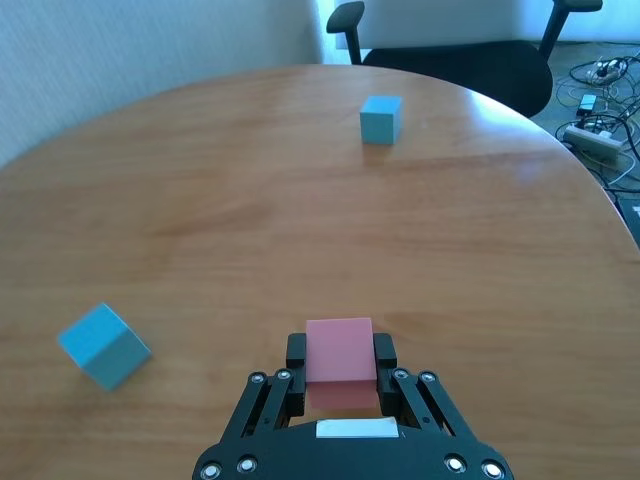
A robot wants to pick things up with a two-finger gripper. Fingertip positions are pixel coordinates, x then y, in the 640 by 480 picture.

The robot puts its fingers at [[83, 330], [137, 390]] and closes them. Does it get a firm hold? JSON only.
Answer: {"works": true}

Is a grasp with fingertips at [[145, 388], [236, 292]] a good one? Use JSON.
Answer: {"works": false, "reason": "misses"}

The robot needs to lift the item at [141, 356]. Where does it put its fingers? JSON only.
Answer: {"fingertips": [[51, 354], [182, 351]]}

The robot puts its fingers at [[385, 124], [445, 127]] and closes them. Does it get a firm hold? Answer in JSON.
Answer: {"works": false, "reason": "finger_hits_object"}

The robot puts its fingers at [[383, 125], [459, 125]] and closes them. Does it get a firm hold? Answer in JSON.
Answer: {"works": false, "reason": "finger_hits_object"}

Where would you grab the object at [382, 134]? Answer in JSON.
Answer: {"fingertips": [[355, 125], [410, 131]]}

